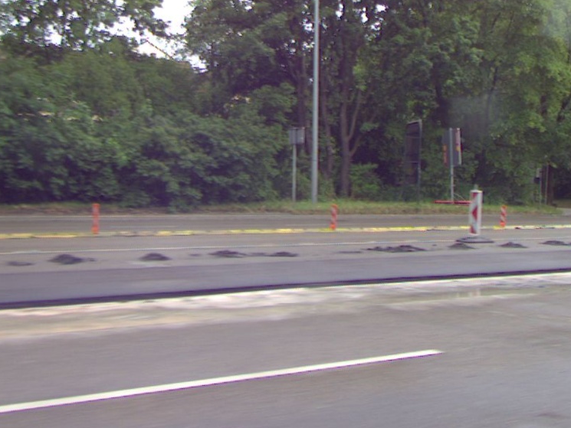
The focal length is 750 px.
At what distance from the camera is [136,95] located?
3007 cm

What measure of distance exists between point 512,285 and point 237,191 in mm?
19902

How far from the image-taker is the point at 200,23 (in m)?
31.3

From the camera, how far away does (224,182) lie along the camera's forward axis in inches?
1131

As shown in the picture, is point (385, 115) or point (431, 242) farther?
point (385, 115)

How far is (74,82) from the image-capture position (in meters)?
27.6

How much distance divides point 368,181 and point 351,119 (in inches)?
238

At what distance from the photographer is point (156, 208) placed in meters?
25.5

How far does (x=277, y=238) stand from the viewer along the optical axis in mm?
16814

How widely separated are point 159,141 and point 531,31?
22.0 meters

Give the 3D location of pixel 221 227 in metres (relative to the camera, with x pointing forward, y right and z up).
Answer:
(19.16, -1.67, -0.34)

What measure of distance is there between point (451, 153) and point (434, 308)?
89.6 ft

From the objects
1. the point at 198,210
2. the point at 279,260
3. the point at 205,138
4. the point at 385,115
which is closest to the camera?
the point at 279,260

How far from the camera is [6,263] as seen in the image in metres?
11.0

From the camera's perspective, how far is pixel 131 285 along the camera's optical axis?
9.68 meters

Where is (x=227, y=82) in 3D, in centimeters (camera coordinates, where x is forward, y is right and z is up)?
(3641, -286, 615)

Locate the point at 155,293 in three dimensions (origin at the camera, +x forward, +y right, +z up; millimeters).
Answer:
(9614, -1684, -986)

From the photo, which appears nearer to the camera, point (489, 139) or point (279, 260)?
point (279, 260)

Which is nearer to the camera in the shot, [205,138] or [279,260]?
[279,260]

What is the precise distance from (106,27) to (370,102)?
13120 mm

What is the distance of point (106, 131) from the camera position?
25427 millimetres

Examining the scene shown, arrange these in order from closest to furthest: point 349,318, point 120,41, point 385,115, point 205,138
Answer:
point 349,318 → point 205,138 → point 120,41 → point 385,115

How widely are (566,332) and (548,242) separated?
1119cm
